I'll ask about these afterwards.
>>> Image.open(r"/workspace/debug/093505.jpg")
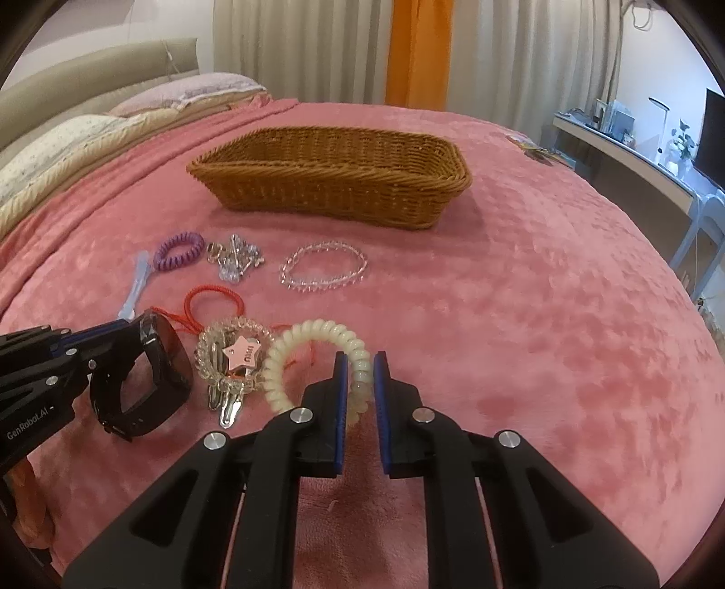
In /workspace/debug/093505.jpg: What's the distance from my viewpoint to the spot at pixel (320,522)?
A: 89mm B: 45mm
A
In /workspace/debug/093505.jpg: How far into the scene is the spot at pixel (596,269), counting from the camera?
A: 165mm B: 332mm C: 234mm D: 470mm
C
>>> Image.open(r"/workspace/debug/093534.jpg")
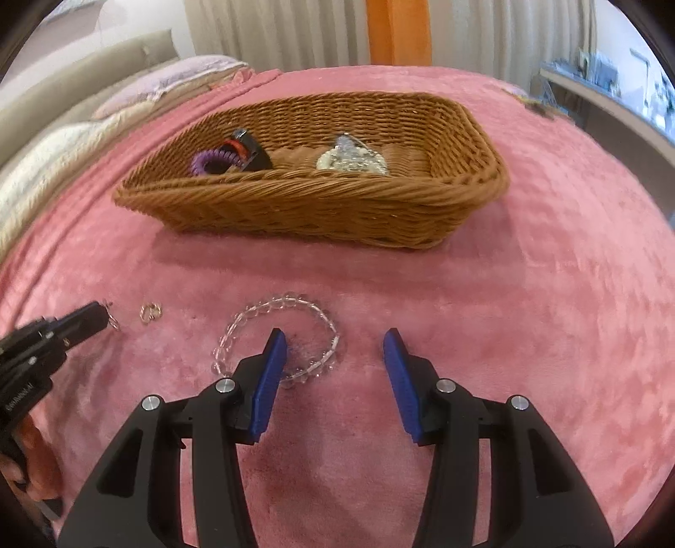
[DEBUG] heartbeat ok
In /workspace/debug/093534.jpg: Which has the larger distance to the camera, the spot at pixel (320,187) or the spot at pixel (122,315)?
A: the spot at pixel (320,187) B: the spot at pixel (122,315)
B
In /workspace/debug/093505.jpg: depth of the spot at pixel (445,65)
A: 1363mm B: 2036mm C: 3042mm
A
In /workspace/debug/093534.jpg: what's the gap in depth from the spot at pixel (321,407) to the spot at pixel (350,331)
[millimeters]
23mm
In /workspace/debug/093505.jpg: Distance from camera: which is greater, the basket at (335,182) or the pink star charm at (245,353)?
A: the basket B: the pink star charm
A
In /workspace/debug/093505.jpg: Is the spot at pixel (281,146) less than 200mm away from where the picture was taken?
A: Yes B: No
B
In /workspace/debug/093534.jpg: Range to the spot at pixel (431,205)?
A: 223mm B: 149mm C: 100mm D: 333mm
C
